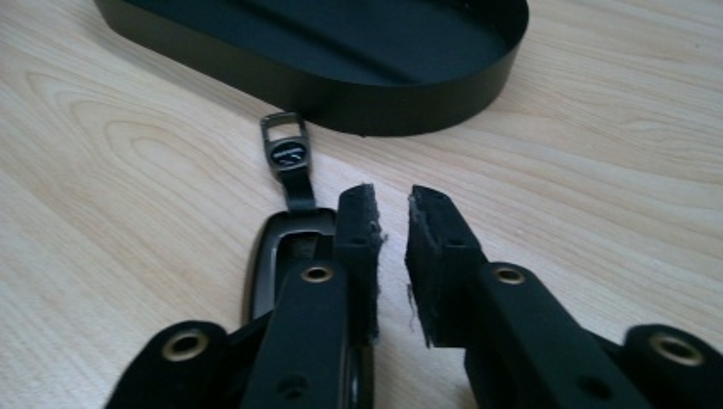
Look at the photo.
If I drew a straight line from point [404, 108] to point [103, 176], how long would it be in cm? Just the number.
14.1
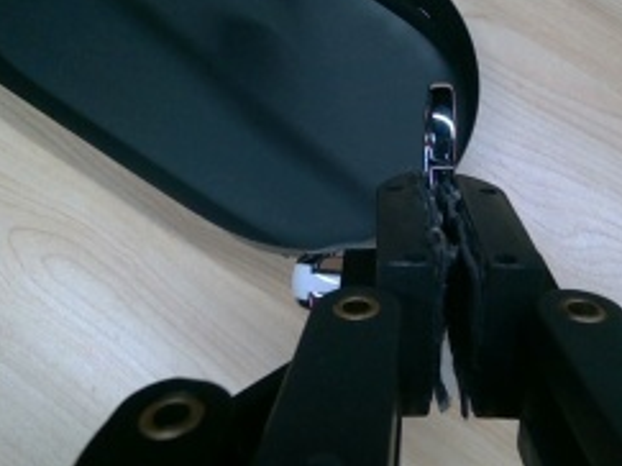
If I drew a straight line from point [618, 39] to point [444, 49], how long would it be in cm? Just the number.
9.4
